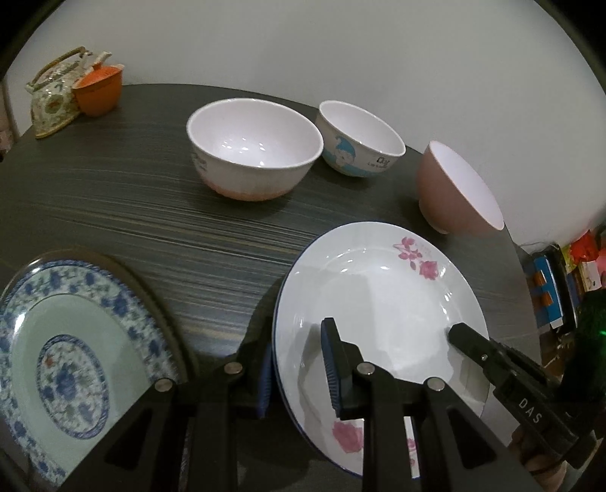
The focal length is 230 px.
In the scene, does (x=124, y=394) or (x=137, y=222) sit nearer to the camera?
(x=124, y=394)

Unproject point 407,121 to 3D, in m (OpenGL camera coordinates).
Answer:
(0.204, 0.262, -0.352)

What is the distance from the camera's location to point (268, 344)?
0.313 ft

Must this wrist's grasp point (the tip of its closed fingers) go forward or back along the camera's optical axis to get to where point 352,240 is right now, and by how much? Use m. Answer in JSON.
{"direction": "forward", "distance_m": 0.027}

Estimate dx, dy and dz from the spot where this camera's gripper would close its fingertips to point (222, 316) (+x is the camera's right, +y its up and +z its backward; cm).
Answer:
(-5.5, -0.5, -2.5)

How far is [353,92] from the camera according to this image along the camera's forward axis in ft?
1.040

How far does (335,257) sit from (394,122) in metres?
0.364

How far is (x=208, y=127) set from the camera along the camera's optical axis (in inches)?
6.98

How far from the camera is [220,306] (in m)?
0.158

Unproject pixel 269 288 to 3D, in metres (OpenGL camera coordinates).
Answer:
(-0.024, -0.022, -0.177)

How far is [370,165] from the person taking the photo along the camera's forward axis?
0.770ft

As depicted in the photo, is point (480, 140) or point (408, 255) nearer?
point (408, 255)

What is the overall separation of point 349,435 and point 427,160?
10.97 inches

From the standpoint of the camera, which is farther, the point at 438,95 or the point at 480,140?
the point at 480,140

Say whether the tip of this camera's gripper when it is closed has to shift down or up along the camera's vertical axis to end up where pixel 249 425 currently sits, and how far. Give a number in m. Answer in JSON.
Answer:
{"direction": "down", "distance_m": 0.076}

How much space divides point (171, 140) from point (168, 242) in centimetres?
14.0

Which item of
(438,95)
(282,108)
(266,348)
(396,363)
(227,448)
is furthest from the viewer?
(438,95)

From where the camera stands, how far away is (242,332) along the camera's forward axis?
0.155 m

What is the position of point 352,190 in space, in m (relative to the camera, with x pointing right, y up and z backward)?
(0.063, 0.083, -0.267)

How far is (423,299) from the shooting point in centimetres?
17.1

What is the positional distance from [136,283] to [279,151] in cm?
18.1

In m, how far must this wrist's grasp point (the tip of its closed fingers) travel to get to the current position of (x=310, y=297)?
0.015

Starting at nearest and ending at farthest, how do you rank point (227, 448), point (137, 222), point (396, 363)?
point (227, 448), point (396, 363), point (137, 222)

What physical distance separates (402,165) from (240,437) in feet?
1.389

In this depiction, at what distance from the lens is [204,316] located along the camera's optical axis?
0.151m

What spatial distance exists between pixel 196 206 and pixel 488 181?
646 mm

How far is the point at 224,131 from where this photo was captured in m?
0.197
